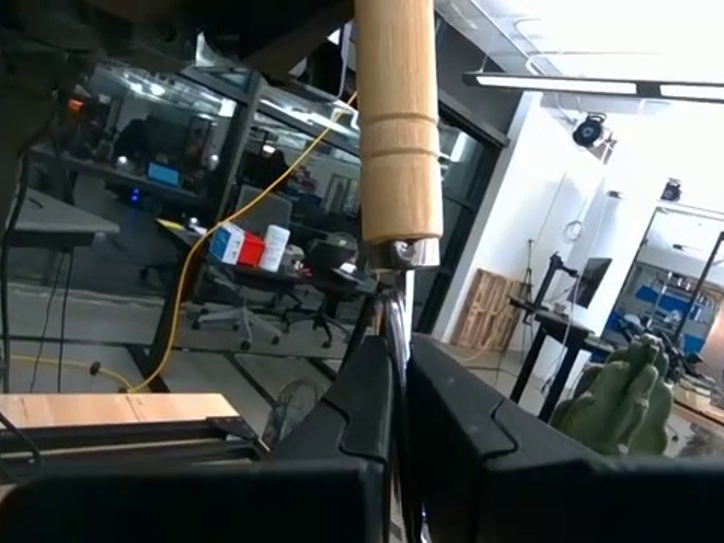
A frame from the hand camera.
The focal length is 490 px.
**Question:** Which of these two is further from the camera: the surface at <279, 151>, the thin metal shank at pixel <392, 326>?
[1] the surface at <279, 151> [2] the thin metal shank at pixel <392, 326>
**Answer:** 1

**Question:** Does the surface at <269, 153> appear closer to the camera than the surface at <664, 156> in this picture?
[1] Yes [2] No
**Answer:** 1

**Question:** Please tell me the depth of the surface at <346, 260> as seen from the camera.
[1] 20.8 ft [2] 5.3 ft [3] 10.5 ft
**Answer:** 3

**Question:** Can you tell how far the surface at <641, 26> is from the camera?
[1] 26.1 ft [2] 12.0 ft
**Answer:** 2

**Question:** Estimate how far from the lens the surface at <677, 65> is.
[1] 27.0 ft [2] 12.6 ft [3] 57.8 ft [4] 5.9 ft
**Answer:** 2

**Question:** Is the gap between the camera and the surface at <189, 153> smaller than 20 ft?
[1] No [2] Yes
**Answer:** 2

